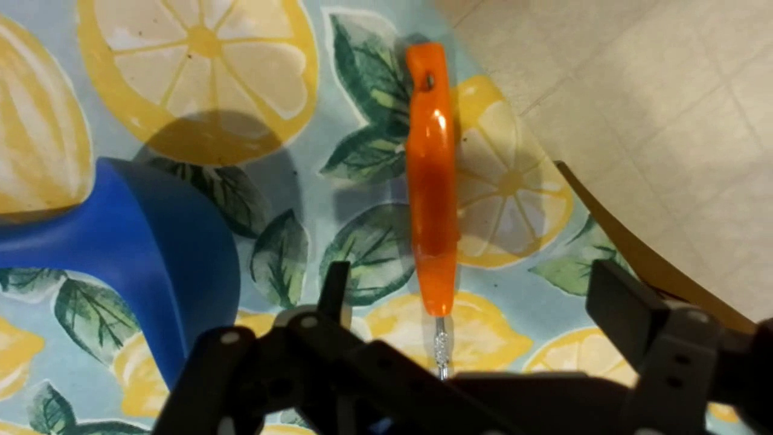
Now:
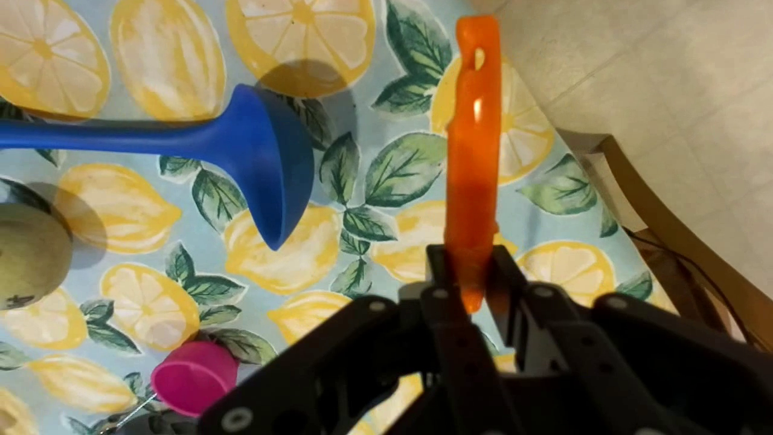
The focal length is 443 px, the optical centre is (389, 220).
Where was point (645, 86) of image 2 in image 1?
[590, 111]
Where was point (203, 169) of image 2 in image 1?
[69, 279]
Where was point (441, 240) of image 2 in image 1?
[430, 342]
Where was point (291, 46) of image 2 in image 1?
[192, 92]
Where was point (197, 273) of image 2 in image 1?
[79, 421]
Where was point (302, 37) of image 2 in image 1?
[207, 78]
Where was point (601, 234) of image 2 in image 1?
hidden
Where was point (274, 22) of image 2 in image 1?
[160, 57]
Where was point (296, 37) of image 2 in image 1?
[198, 78]
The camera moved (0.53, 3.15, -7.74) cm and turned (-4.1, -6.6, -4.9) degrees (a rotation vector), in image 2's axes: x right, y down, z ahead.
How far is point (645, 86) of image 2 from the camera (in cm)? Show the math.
Same point in image 1: (590, 111)
Lens distortion: small
With the camera's turn undone = (590, 111) rotated by (4.1, 6.6, 4.9) degrees = (671, 90)
Shift in x = 671 - 645 = 26 px
Pixels from centre = 671 - 389 = 282 px
Depth = (focal length * move right - pixels from centre * move ahead) / shift = (443 * 0.53 - 282 * (-7.74)) / 26 = (234.79 - (-2182.68)) / 26 = 2417.47 / 26 = 93.0 cm
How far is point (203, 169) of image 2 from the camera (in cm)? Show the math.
Same point in image 1: (69, 279)
Lens distortion: small
With the camera's turn undone = (69, 279) rotated by (4.1, 6.6, 4.9) degrees = (140, 221)
Shift in x = 140 - 203 = -63 px
Pixels from centre = 140 - 389 = -249 px
Depth = (focal length * move right - pixels from centre * move ahead) / shift = (443 * 0.53 - (-249) * (-7.74)) / (-63) = (234.79 - 1927.26) / (-63) = -1692.47 / (-63) = 26.9 cm
